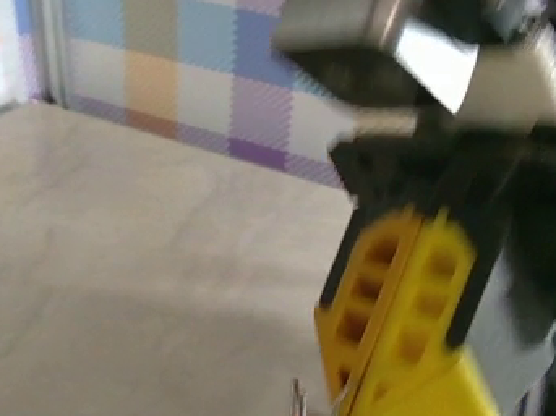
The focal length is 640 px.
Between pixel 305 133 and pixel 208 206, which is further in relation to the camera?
pixel 305 133

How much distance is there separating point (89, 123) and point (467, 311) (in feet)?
2.550

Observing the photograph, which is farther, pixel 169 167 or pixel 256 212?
pixel 169 167

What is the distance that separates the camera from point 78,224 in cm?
64.8

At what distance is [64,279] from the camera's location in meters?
0.569

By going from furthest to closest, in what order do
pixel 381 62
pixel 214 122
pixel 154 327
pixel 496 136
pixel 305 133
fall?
1. pixel 214 122
2. pixel 305 133
3. pixel 154 327
4. pixel 496 136
5. pixel 381 62

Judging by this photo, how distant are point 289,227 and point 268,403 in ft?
0.809

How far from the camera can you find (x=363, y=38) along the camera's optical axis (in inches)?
5.73

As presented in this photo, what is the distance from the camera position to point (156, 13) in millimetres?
861

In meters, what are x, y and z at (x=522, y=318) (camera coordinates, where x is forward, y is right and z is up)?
(0.176, 0.069, -0.031)

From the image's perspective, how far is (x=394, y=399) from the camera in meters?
0.161

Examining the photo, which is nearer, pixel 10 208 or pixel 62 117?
pixel 10 208

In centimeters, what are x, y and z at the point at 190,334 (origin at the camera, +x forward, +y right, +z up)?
(52.0, -7.2, -10.4)

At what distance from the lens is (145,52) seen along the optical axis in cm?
89.7

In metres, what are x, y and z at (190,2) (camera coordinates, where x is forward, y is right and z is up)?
(0.832, -0.113, 0.265)

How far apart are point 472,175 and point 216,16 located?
2.302 feet

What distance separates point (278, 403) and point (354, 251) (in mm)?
303

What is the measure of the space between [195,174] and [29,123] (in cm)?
25.6

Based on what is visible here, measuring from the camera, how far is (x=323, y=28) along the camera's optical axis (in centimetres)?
15.3

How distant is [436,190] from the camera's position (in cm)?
18.3

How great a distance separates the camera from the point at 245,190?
738 mm

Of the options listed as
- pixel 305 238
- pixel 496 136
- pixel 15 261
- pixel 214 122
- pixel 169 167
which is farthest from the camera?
pixel 214 122

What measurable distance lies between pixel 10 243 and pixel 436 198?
0.525m
